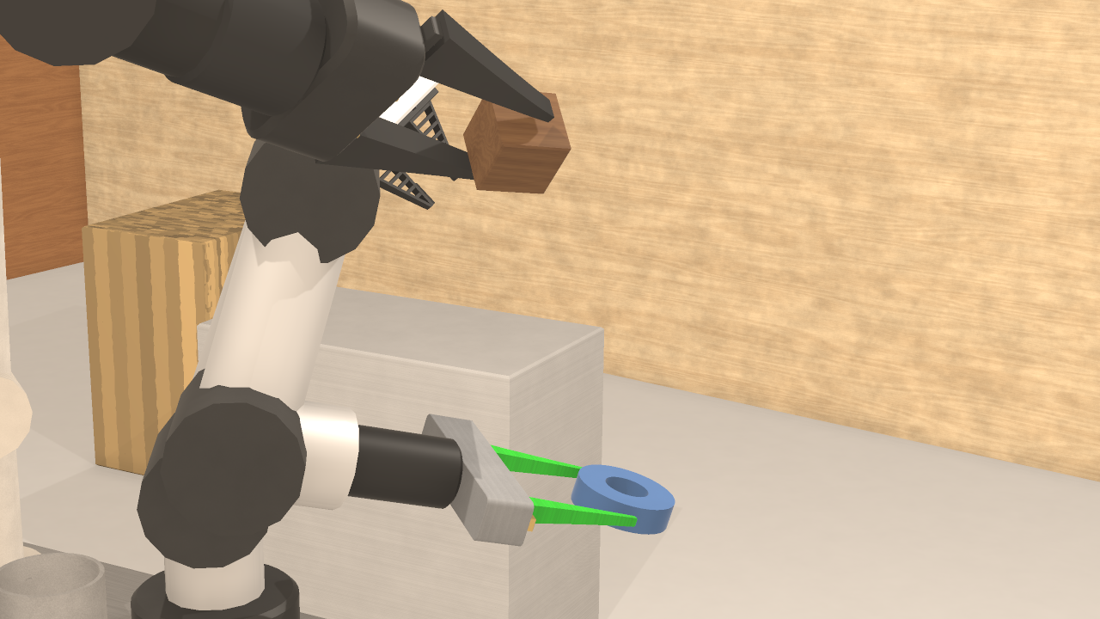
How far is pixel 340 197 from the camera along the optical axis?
115.0 centimetres

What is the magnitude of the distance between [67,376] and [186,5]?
3.851 metres

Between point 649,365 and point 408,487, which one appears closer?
point 408,487

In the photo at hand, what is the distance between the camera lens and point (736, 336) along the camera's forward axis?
436.7 centimetres

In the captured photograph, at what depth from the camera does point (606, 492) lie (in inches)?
49.25

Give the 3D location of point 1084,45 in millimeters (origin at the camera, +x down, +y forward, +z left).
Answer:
(-546, 3718, -1105)

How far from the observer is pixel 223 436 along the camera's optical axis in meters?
1.109

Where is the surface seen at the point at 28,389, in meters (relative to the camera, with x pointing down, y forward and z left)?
(0.196, 4.446, 1.288)

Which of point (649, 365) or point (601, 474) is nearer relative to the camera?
point (601, 474)

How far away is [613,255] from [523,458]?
3.267 metres

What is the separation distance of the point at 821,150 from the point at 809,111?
0.093 meters

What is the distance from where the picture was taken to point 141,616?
1.227 meters

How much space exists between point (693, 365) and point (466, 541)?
5.605 feet

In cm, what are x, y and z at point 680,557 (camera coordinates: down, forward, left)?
(47.8, 347.1, -25.1)

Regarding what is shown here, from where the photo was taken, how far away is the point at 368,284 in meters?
5.048

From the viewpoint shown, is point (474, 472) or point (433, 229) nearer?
point (474, 472)

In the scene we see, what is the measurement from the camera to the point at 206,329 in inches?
117.65

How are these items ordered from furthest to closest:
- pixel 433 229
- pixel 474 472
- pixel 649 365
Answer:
1. pixel 433 229
2. pixel 649 365
3. pixel 474 472

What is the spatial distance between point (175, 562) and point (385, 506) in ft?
5.490

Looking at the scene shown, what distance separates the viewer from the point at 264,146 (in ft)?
3.728

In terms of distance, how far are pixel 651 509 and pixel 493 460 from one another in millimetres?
116

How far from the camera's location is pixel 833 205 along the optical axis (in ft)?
13.574

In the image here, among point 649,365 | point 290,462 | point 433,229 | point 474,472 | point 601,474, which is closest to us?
point 290,462
